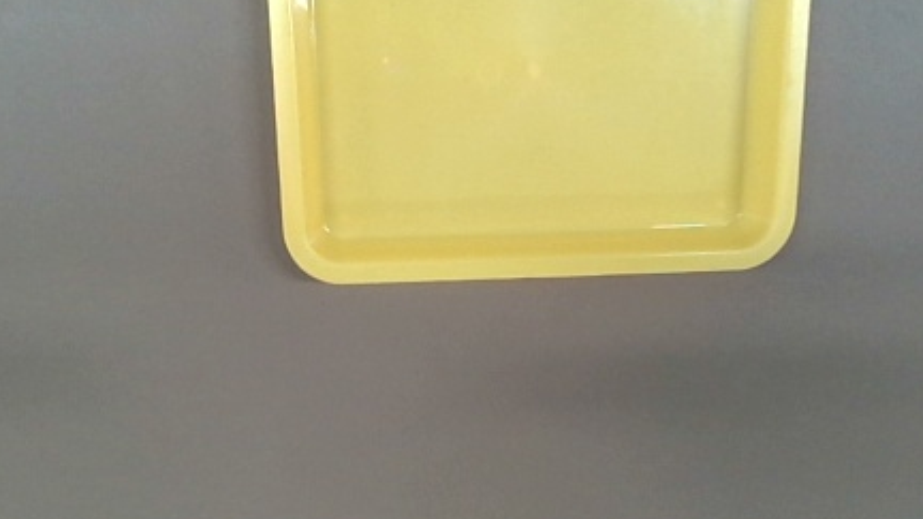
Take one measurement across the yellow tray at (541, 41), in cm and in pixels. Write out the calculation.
Actual span: about 33.3 cm
Edge pixels: (274, 68), (804, 53)
Span in pixels = sqrt((804 - 274)^2 + (68 - 53)^2) = 530 px
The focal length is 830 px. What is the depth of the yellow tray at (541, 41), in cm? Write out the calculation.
Distance from the camera = focal length * actual span / span in pixels = 830 * 33.3 / 530 = 52.1 cm
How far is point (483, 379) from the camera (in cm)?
58.7
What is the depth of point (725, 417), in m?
0.596
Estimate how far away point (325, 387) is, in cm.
58.7
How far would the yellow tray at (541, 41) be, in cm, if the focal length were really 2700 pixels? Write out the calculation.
Distance from the camera = focal length * actual span / span in pixels = 2700 * 33.3 / 530 = 169.6 cm
